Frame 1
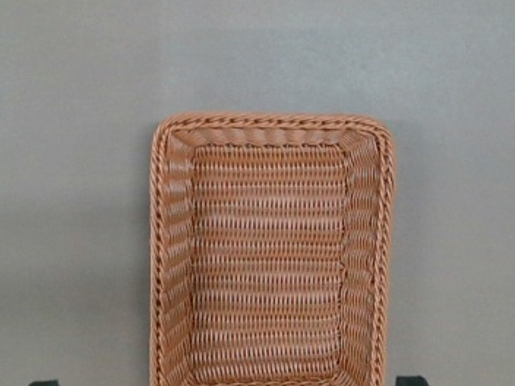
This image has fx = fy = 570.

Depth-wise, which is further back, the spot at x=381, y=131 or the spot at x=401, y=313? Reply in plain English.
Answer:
Measured from the camera, the farther of the spot at x=381, y=131 and the spot at x=401, y=313 is the spot at x=401, y=313.
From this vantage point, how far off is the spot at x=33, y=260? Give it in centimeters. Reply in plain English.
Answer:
The z-distance from the camera to the spot at x=33, y=260 is 63.3 cm.
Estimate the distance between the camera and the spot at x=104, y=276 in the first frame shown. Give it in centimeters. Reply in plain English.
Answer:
The spot at x=104, y=276 in the first frame shown appears at a camera distance of 63.7 cm.
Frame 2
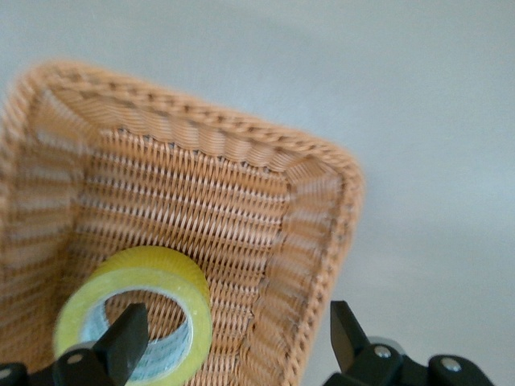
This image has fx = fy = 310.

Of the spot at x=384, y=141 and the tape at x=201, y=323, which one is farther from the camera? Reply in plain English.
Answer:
Of the tape at x=201, y=323 and the spot at x=384, y=141, the one with the larger depth is the spot at x=384, y=141.
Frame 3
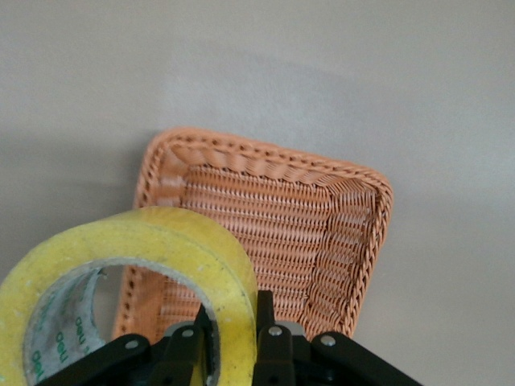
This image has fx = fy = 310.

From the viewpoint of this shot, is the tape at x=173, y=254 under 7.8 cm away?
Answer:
no
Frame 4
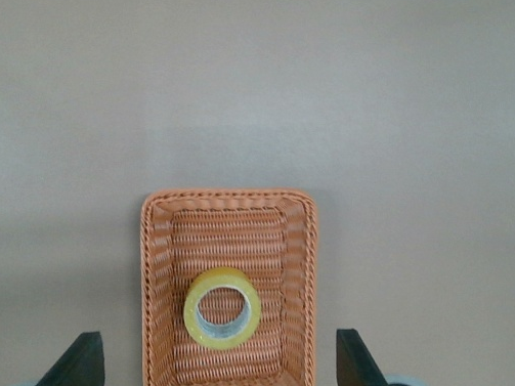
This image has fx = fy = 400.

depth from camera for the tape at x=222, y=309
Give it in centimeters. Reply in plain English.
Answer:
Relative to the camera, the tape at x=222, y=309 sits at a depth of 61.0 cm.
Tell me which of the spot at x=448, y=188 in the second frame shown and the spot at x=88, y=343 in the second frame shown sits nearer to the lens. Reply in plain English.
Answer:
Of the spot at x=448, y=188 in the second frame shown and the spot at x=88, y=343 in the second frame shown, the one in front from the camera's view is the spot at x=88, y=343 in the second frame shown.
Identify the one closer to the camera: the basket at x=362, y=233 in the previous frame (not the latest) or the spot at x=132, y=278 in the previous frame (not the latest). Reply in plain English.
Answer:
Between the basket at x=362, y=233 in the previous frame (not the latest) and the spot at x=132, y=278 in the previous frame (not the latest), the lens is nearest to the spot at x=132, y=278 in the previous frame (not the latest).
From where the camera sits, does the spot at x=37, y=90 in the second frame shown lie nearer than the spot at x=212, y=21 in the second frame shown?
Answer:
yes
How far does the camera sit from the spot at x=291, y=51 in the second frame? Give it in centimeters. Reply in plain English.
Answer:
The camera depth at the spot at x=291, y=51 in the second frame is 26.7 cm.
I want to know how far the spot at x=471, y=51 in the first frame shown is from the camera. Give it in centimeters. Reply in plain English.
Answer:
The estimated depth of the spot at x=471, y=51 in the first frame shown from the camera is 61.4 cm.
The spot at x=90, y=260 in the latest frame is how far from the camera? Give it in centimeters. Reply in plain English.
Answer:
The spot at x=90, y=260 in the latest frame appears at a camera distance of 58.5 cm.
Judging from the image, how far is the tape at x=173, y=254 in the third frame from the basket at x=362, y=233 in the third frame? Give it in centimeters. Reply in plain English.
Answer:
The actual distance between the tape at x=173, y=254 in the third frame and the basket at x=362, y=233 in the third frame is close to 25.9 cm.
